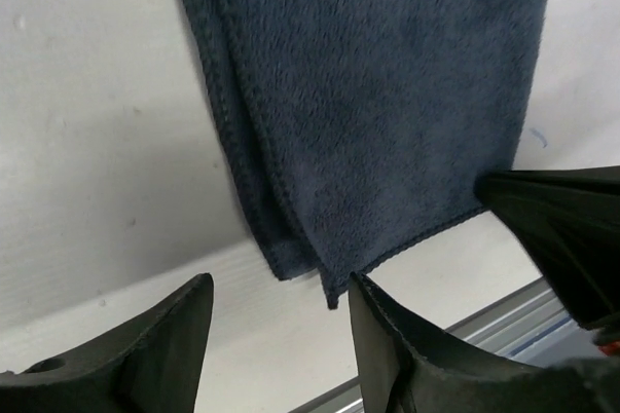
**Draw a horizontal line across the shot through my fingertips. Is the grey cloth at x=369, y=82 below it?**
no

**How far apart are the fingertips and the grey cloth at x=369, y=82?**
about 3.1 in

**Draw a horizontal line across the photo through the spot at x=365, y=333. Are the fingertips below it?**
no

